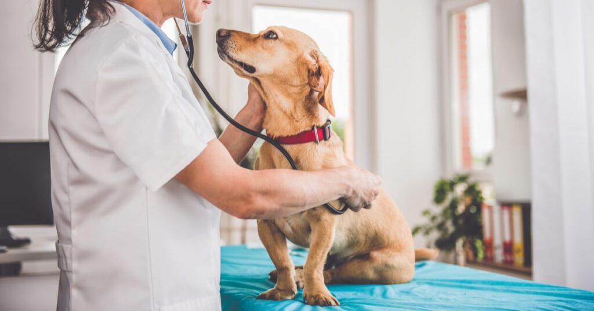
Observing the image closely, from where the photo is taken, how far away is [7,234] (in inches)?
95.4

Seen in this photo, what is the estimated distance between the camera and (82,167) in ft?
2.69

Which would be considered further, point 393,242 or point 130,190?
point 393,242

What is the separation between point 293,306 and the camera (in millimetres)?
941

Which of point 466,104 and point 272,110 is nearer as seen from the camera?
point 272,110

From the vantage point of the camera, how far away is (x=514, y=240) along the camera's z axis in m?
2.59

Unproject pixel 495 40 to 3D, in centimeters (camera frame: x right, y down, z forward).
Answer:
(118, -69, 291)

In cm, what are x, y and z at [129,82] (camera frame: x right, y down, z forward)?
(-26, -11, 76)

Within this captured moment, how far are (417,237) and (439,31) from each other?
5.12 feet

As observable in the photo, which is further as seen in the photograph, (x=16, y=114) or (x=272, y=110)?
(x=16, y=114)

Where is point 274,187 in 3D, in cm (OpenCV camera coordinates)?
(-4, 5, 84)

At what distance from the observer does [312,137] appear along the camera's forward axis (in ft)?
3.50

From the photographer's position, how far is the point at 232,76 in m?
3.17

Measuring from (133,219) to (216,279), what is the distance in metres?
0.19

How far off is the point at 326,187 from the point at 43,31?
0.68m

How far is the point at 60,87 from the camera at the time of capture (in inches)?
32.8

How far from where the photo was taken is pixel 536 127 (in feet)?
5.98

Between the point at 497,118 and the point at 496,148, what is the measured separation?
0.61 ft

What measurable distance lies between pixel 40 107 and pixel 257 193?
8.63 ft

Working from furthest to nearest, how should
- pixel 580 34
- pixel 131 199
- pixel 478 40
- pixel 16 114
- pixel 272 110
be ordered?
pixel 478 40, pixel 16 114, pixel 580 34, pixel 272 110, pixel 131 199

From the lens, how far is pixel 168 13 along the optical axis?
1.01m

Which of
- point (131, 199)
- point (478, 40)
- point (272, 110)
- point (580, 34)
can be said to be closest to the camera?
point (131, 199)

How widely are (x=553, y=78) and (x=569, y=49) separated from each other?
0.12 m
